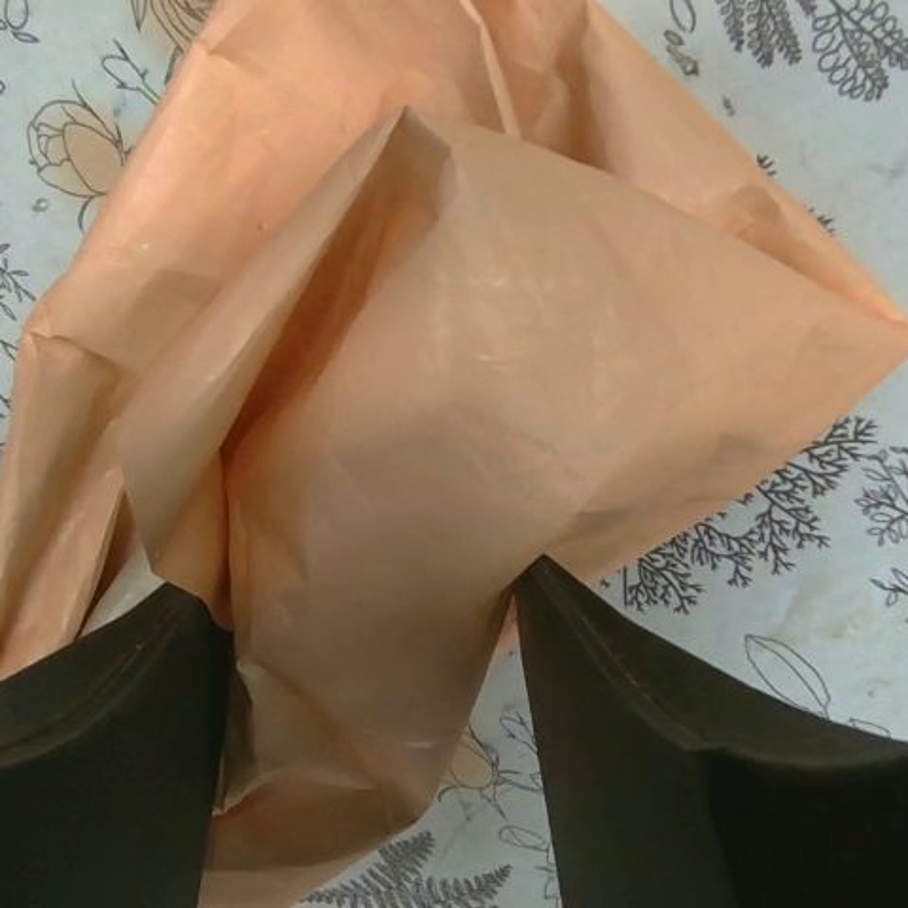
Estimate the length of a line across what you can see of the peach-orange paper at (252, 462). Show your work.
Physical span: about 10.2 cm
Endpoints: (65, 275), (478, 688)
Apparent span = sqrt((478 - 65)^2 + (688 - 275)^2) = 584 px
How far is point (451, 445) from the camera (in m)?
0.111
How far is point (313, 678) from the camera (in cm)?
13.2
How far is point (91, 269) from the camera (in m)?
0.143
